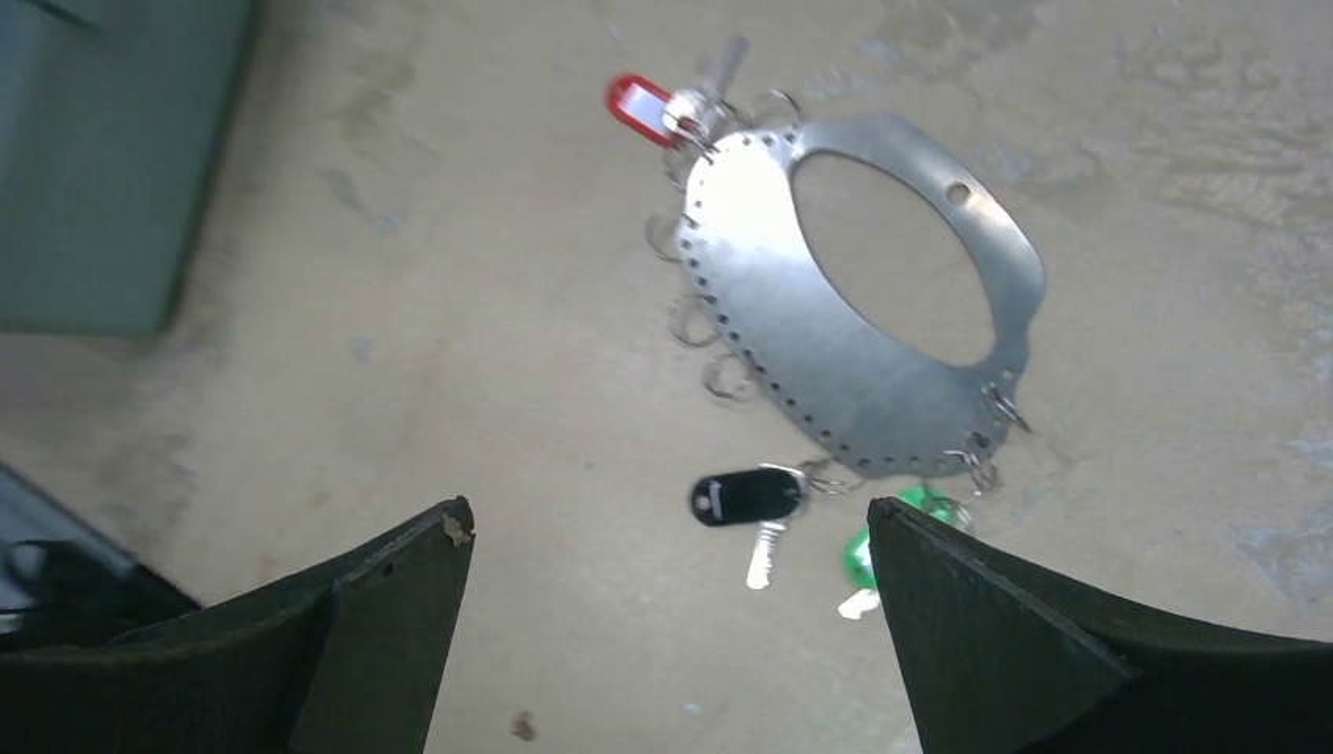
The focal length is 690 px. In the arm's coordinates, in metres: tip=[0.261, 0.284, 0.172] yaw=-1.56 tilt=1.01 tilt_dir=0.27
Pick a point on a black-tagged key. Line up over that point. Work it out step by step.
Black-tagged key: at (752, 495)
Going straight down, the gripper lands at: (805, 497)
Error right in the image ~ -0.022 m
Error up in the image ~ 0.000 m
Image right, in the arm's axes = (cos(yaw), sin(yaw)) = (cos(-1.56), sin(-1.56)) = (0.011, -1.000)
Image up, in the arm's axes = (-sin(yaw), cos(yaw)) = (1.000, 0.011)
Move = error right * image right + error up * image up = -0.022 * (0.011, -1.000) + 0.000 * (1.000, 0.011) = (0.000, 0.022) m
Goal = tip + move = (0.261, 0.284) + (0.000, 0.022) = (0.261, 0.306) m
Distance to move = sqrt(0.000**2 + 0.022**2) = 0.022 m
Lined up to begin with (within 0.02 m)? 0.022 >= 0.02, so no
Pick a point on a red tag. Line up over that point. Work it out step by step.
Red tag: at (635, 98)
Going straight down, the gripper lands at: (805, 497)
Error right in the image ~ -0.074 m
Error up in the image ~ 0.188 m
Image right, in the arm's axes = (cos(yaw), sin(yaw)) = (cos(-1.56), sin(-1.56)) = (0.011, -1.000)
Image up, in the arm's axes = (-sin(yaw), cos(yaw)) = (1.000, 0.011)
Move = error right * image right + error up * image up = -0.074 * (0.011, -1.000) + 0.188 * (1.000, 0.011) = (0.187, 0.076) m
Goal = tip + move = (0.261, 0.284) + (0.187, 0.076) = (0.448, 0.360) m
Distance to move = sqrt(0.187**2 + 0.076**2) = 0.202 m
Lined up to begin with (within 0.02 m)? 0.202 >= 0.02, so no
